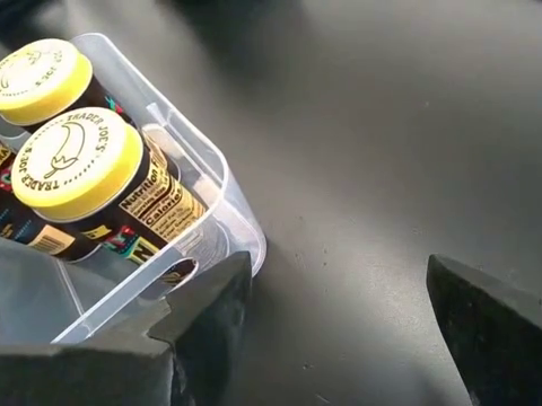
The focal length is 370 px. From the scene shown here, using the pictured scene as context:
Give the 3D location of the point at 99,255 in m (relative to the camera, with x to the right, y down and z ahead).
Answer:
(-0.120, 0.037, 0.270)

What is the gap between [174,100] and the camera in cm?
33.8

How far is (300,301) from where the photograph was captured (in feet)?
0.693

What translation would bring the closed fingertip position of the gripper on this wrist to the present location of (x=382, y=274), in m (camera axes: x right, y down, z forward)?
(0.042, 0.022, 0.096)

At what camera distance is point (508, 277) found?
0.181 metres

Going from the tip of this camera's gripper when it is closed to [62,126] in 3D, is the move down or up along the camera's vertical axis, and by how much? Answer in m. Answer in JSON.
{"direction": "up", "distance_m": 0.051}

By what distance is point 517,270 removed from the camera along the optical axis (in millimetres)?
181

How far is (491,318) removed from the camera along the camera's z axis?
0.234ft

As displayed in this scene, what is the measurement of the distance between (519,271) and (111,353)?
20.3cm

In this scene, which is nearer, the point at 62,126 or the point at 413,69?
the point at 62,126

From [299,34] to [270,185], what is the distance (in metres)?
0.164

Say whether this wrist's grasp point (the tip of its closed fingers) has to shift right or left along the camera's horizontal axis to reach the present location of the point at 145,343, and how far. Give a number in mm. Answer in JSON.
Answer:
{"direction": "left", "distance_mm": 41}

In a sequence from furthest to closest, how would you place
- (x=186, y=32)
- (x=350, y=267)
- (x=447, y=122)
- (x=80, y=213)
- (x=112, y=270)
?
(x=186, y=32) → (x=112, y=270) → (x=447, y=122) → (x=350, y=267) → (x=80, y=213)

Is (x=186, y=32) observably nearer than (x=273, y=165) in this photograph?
No

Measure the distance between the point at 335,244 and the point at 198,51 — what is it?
0.827 feet

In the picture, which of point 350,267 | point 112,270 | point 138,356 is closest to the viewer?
point 138,356

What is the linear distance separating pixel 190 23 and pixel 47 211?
317 millimetres

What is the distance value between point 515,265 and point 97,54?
0.298m

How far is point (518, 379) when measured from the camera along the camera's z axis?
6.3 cm

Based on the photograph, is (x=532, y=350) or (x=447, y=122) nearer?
(x=532, y=350)

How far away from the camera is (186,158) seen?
288 mm

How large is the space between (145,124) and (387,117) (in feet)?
0.643

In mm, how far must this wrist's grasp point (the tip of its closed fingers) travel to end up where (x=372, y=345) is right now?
103

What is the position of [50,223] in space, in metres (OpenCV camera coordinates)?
(-0.136, 0.013, 0.239)

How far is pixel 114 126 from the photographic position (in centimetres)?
15.4

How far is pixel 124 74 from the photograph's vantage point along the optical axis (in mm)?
273

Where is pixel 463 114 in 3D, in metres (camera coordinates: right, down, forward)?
(0.133, -0.061, 0.239)
